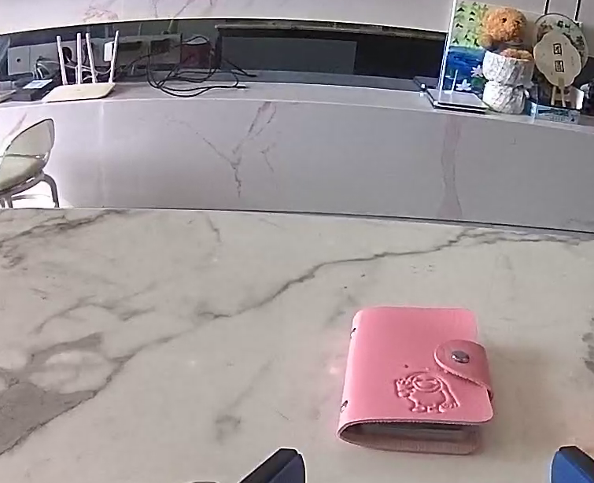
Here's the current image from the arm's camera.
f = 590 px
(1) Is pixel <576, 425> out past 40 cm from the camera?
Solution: No.
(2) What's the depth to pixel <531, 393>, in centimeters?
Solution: I'd say 30.6 cm.
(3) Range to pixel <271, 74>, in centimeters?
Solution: That's 169.9 cm.
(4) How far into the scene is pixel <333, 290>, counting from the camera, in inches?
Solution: 16.1 in.
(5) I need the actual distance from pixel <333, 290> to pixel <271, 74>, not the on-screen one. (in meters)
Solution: That's roughly 1.397 m.
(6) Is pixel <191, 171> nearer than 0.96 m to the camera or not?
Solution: No.
